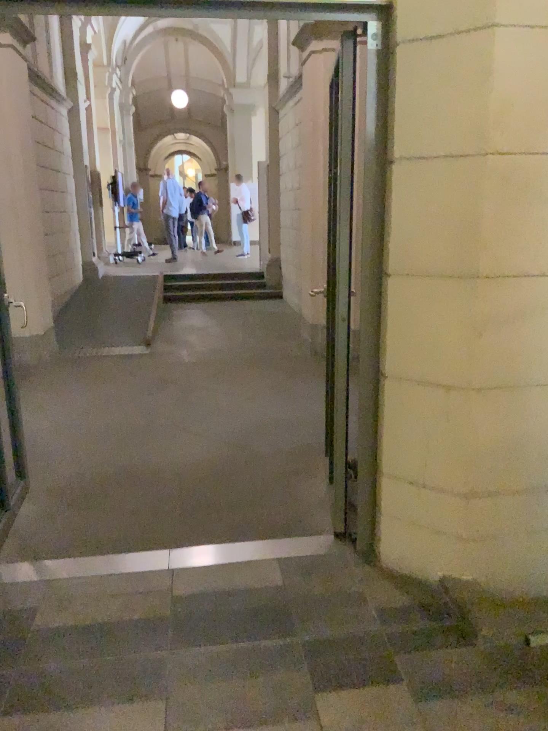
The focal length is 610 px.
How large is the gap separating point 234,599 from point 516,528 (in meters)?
1.13

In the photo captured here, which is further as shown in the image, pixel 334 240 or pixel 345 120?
pixel 334 240

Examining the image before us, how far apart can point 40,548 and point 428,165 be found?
2.29 metres

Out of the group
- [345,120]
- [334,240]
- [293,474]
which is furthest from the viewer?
[293,474]

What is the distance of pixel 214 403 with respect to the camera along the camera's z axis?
4.77 meters

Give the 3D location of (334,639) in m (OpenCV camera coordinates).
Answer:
(0.21, 0.99, 2.14)

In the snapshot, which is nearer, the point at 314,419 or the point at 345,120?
the point at 345,120

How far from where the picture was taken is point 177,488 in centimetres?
334

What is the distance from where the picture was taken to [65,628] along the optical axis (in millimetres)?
2217

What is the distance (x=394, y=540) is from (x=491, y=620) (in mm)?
482

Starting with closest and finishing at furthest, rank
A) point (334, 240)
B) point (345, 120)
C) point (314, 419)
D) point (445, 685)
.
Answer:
point (445, 685), point (345, 120), point (334, 240), point (314, 419)

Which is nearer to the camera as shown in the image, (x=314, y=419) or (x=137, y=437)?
(x=137, y=437)

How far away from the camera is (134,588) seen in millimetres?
2443

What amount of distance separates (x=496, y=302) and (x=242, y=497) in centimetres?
172

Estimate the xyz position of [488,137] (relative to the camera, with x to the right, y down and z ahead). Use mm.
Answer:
(708, -725, 2006)

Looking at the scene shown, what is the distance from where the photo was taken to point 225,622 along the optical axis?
2234mm

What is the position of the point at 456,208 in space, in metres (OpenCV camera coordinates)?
(0.63, -0.51, 2.09)

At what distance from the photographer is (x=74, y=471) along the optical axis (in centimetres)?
354

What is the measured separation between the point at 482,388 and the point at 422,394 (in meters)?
0.22

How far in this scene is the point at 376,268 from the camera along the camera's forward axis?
7.90 ft

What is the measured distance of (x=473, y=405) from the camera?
2225 mm

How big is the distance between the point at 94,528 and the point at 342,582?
1224 mm

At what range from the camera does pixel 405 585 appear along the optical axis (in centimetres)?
243
